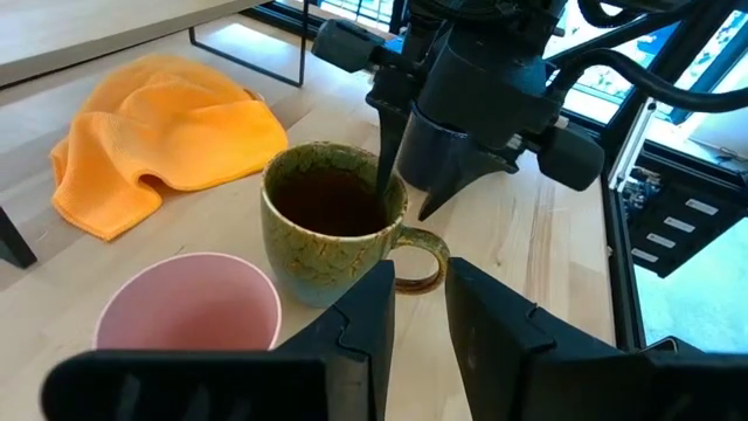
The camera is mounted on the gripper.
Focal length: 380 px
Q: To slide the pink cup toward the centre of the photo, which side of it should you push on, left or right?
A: left
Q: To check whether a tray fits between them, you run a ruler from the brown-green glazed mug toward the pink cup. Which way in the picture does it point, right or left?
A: left
